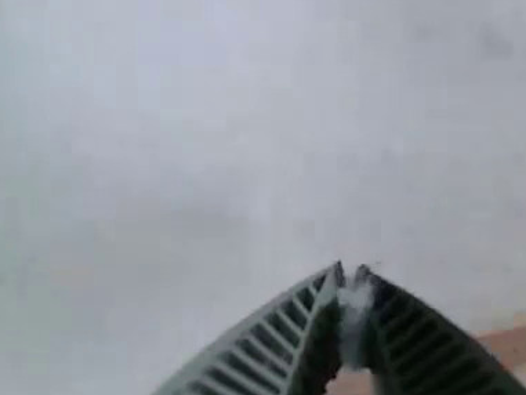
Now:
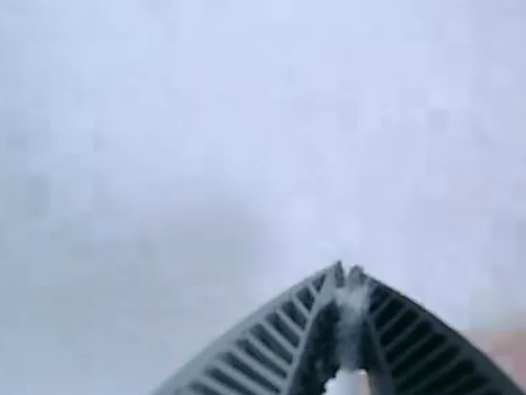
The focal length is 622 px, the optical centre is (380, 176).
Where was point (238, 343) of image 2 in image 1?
on the gripper
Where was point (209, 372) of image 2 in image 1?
on the gripper
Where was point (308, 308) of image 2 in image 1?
on the gripper
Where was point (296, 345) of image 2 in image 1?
on the gripper
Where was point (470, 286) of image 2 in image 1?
hidden
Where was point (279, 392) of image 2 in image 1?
on the gripper
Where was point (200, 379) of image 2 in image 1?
on the gripper
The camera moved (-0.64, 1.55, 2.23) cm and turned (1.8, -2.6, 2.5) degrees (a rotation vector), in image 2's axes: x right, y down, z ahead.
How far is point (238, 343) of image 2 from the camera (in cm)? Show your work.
Match in image 1: it moves with the camera, so can't triangulate
Depth ≈ 10.1 cm
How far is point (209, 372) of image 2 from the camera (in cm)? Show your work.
Match in image 1: it moves with the camera, so can't triangulate
Depth ≈ 9.5 cm
